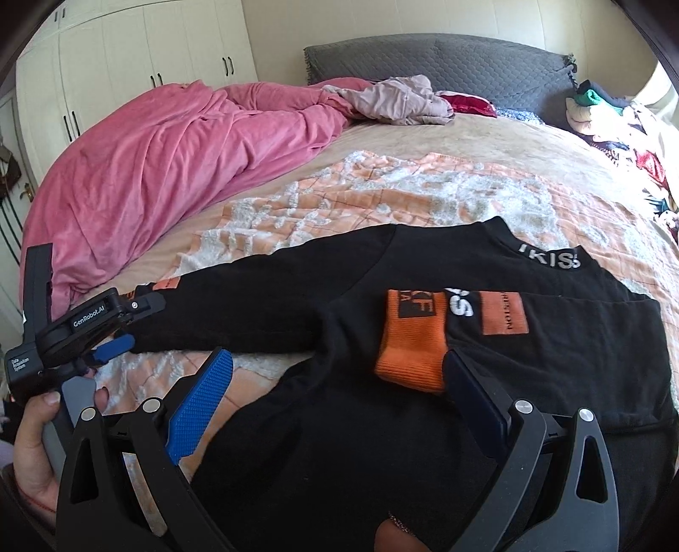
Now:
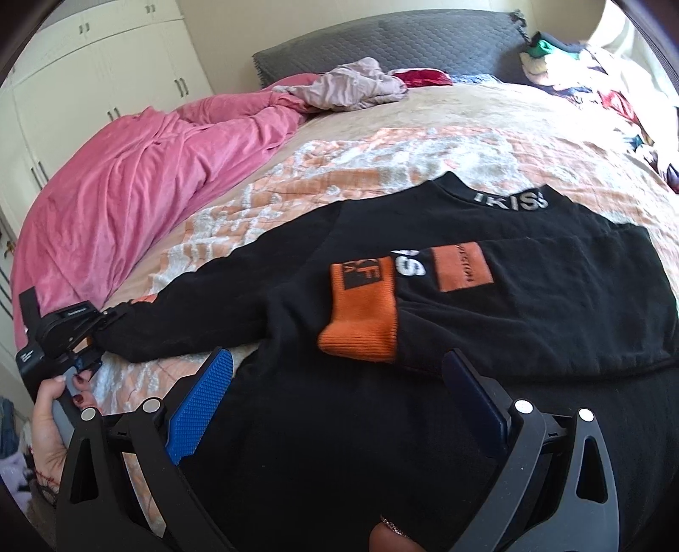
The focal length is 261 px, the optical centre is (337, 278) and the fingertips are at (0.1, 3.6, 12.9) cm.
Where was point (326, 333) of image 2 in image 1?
[384, 359]
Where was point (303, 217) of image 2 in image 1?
[356, 232]
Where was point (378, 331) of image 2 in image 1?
[431, 365]
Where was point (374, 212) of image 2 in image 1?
[426, 243]
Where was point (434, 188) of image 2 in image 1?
[484, 231]
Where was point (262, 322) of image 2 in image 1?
[312, 335]
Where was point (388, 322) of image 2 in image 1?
[439, 357]
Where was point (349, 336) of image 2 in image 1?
[405, 366]
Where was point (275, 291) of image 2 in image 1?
[330, 306]
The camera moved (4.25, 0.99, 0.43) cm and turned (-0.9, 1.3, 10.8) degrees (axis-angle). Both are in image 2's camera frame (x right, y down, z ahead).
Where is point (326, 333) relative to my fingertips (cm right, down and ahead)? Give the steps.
Same point in image 1: (384, 359)
Lens distortion: small
With the camera's turn undone = (384, 359) rotated by (0.9, -1.3, -10.8) degrees = (392, 345)
Parallax in x = 392 − 326 = 66 px
Pixels from centre = 392 − 337 = 55 px
Depth = (focal length × move right − pixels from centre × move ahead) / parallax = (261 × 4.25 − 55 × 0.43) / 66 = (1109.25 − 23.65) / 66 = 1085.6 / 66 = 16.4 cm
Right of the camera = (x − centre x) × depth / focal length = (326 − 337) × 16.4 / 261 = -0.7 cm
Down from the camera = (y − centre y) × depth / focal length = (333 − 278) × 16.4 / 261 = 3.5 cm
Offset = (right, down, depth) − fingertips = (-0.7, 3.5, 16.4) − (0.1, 3.6, 12.9) = (-0.8, -0.1, 3.5) cm
Between the fingers? no
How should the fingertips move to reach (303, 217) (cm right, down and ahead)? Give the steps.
Same point in image 1: (356, 232)
Lens distortion: small
With the camera's turn undone = (356, 232) rotated by (0.9, -1.3, -10.8) degrees = (341, 226)
Parallax in x = 341 − 303 = 38 px
Pixels from centre = 341 − 337 = 4 px
Depth = (focal length × move right − pixels from centre × move ahead) / parallax = (261 × 4.25 − 4 × 0.43) / 38 = (1109.25 − 1.72) / 38 = 1107.53 / 38 = 29.1 cm
Right of the camera ≈ -4.0 cm
Down from the camera ≈ -7.1 cm
Offset = (right, down, depth) − fingertips = (-4.0, -7.1, 29.1) − (0.1, 3.6, 12.9) = (-4.1, -10.7, 16.2) cm
Between the fingers? no
